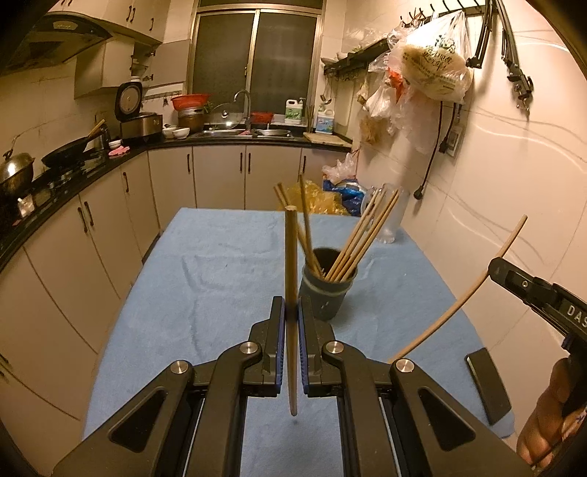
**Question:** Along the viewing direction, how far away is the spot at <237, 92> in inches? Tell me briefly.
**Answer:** Depth: 63.5 in.

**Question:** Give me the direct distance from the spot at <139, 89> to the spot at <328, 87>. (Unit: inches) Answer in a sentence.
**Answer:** It's about 60.2 in.

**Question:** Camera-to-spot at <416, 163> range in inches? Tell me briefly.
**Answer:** Maybe 29.6 in.

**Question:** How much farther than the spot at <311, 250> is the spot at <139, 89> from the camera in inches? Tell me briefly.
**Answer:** Something like 30.9 in.

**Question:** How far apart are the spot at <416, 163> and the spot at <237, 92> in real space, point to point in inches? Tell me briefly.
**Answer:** 64.9 in or so.

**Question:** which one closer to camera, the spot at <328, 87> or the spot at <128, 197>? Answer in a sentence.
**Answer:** It looks like the spot at <128, 197> is nearer.

